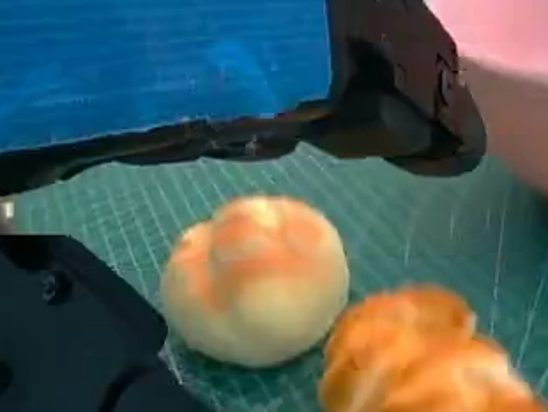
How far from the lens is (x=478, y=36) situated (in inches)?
12.97

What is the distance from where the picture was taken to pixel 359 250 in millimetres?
325

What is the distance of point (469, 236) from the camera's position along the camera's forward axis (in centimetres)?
31.4

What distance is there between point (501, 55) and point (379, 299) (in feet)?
0.550

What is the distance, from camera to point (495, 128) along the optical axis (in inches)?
10.82

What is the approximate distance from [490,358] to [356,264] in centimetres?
11.9

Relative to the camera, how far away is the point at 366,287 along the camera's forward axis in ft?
0.994

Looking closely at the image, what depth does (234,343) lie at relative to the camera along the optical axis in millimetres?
273

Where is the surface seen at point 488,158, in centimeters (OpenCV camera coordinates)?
(11.4, -2.5, 36.0)

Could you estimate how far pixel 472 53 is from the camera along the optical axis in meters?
0.263

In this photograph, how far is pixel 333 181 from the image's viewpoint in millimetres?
378

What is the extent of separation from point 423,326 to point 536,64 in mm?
196

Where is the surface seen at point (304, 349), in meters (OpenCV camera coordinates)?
(0.013, 0.058, 0.279)

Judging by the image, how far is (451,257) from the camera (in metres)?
0.306

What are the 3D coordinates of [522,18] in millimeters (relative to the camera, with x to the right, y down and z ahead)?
(129, -98, 351)

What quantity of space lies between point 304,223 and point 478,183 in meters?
0.109
